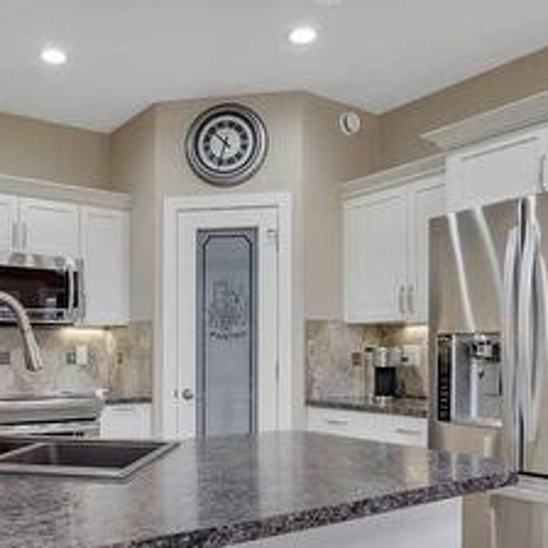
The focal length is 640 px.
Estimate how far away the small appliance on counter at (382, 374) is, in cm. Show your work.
Opposite edges: (384, 346), (384, 403)
Actual size ≈ 33.3 cm
Size in the image = 403 − 346 = 57 px
Distance from the camera = focal length × actual size ÷ size in the image = 640 × 33.3 ÷ 57 = 373.9 cm
